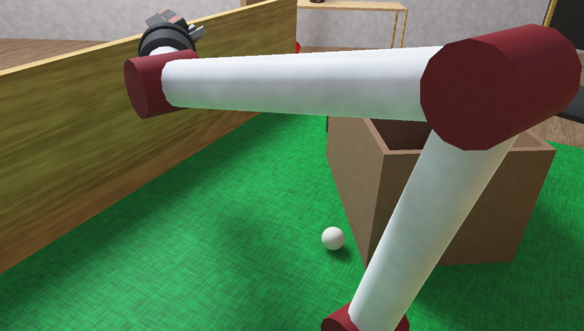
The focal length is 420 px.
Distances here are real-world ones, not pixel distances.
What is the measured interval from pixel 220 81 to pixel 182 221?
45.9 centimetres

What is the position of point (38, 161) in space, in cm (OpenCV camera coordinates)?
(-43.4, -0.8, 72.4)

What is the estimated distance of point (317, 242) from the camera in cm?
75.8

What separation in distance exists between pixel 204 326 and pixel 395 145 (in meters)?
0.626

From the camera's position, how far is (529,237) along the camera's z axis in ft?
2.586

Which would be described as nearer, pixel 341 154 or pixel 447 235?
pixel 447 235

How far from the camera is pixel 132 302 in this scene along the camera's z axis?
2.070 feet

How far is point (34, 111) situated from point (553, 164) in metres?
1.111

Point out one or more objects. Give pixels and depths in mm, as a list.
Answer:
- ball (332, 238): 719 mm

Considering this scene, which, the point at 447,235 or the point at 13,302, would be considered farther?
the point at 13,302

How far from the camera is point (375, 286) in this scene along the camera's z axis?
1.305 feet

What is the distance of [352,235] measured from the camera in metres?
0.778

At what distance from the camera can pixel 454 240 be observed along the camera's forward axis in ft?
2.266

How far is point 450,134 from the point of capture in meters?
0.271

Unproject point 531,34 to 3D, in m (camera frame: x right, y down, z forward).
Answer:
(0.145, -0.079, 0.256)

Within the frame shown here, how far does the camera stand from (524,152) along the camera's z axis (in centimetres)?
61.4

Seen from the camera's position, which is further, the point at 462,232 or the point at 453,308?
the point at 462,232

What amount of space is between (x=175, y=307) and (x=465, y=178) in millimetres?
486
